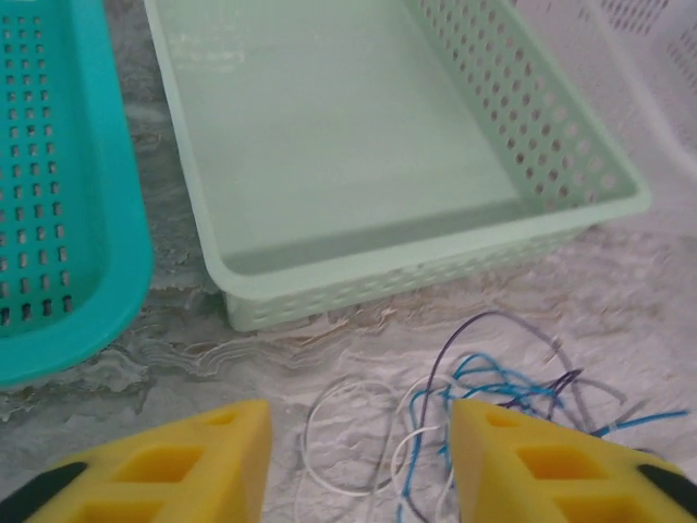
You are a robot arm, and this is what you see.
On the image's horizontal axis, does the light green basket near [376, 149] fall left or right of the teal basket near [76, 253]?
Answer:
right
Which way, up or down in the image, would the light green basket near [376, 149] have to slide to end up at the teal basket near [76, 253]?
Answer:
down
